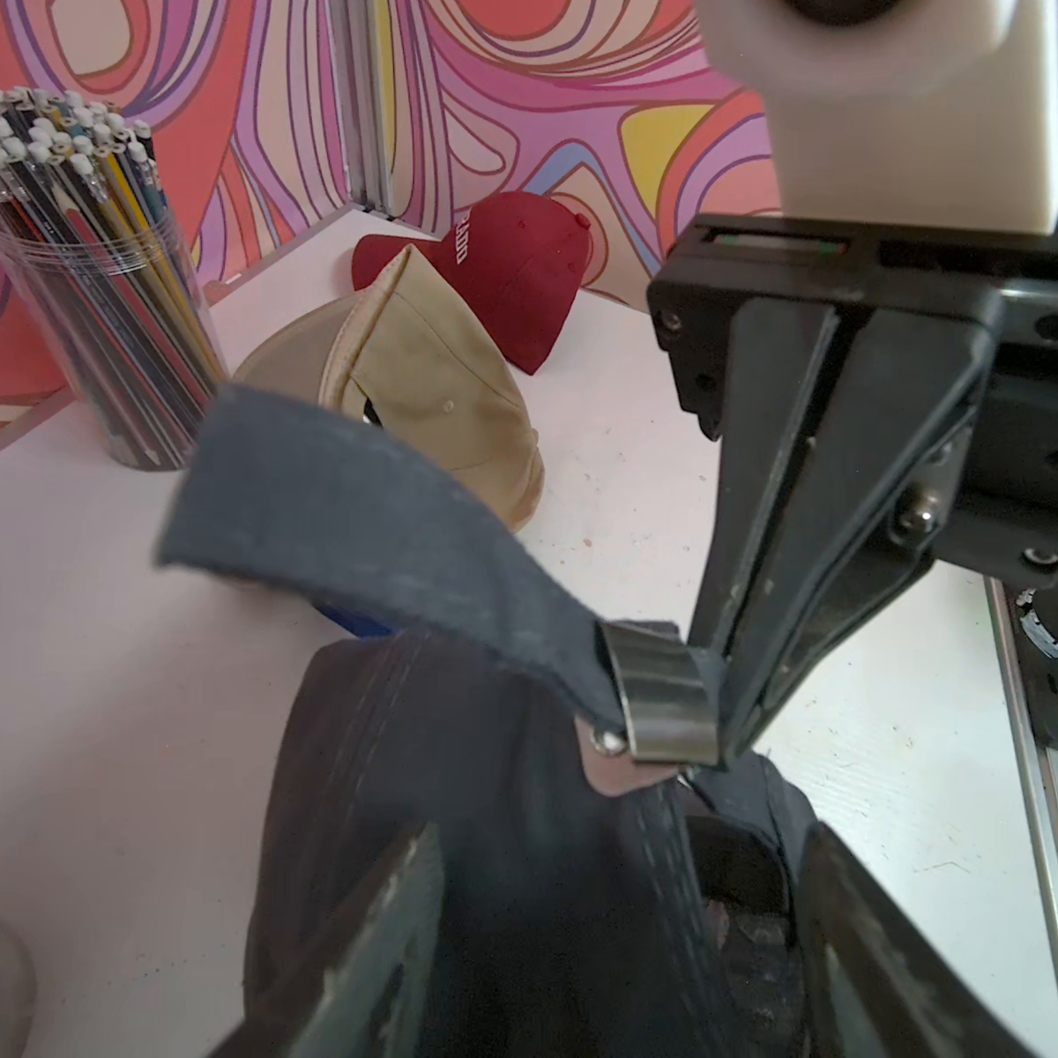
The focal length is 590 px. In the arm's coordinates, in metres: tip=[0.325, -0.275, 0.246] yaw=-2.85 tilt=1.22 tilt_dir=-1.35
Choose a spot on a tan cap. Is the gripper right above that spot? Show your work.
Tan cap: at (394, 350)
Going straight down, the gripper lands at: (513, 1016)
Gap right in the picture ≈ -0.123 m
Gap up in the picture ≈ 0.324 m
Picture right, in the arm's axes = (cos(yaw), sin(yaw)) = (cos(-2.85), sin(-2.85)) = (-0.958, -0.287)
Picture up, in the arm's axes = (-sin(yaw), cos(yaw)) = (0.287, -0.958)
Move = gap right · picture right + gap up · picture up = -0.123 · (-0.958, -0.287) + 0.324 · (0.287, -0.958) = (0.211, -0.275) m
Goal = tip + move = (0.325, -0.275) + (0.211, -0.275) = (0.536, -0.550) m
Distance to move = √(0.211² + (-0.275)²) = 0.347 m
Lined up (within 0.02 m)? 0.347 ≥ 0.02, so no
